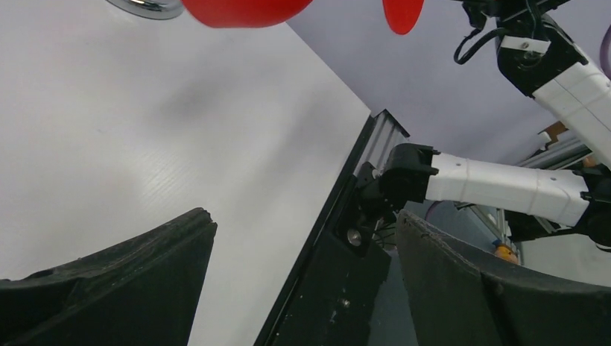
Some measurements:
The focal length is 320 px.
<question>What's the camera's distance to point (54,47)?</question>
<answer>376 millimetres</answer>
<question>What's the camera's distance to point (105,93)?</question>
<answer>387 millimetres</answer>
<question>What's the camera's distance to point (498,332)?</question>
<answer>62 millimetres</answer>
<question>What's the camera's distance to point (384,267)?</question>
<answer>540 millimetres</answer>
